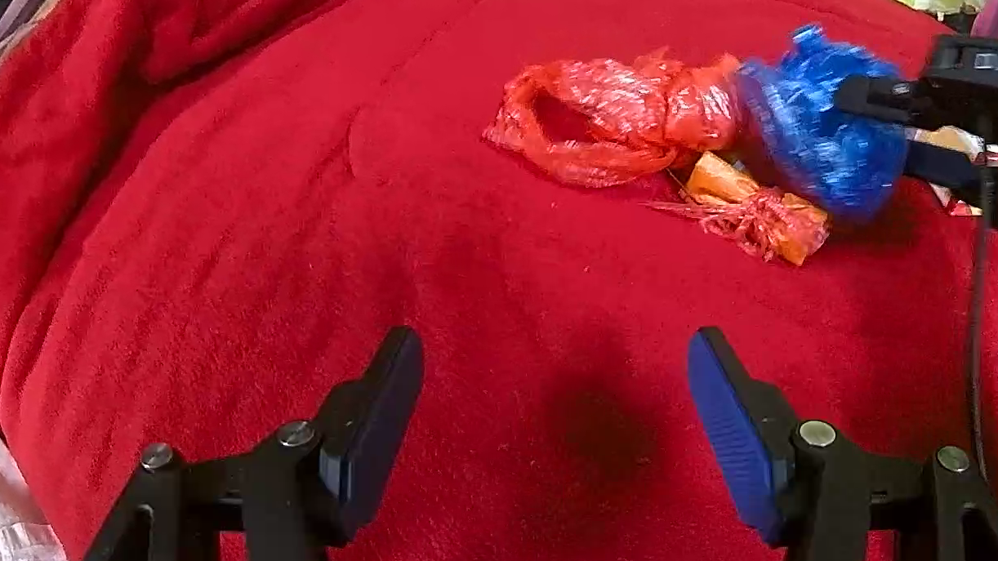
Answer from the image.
Input: Is the red plastic bag seen at (650, 112) skinnier than 10 cm?
(A) No
(B) Yes
Output: (B) Yes
Input: Horizontal direction for moving the blue plastic bag seen at (840, 159) to the red plastic bag seen at (650, 112)? (left/right)
(A) left
(B) right
Output: (A) left
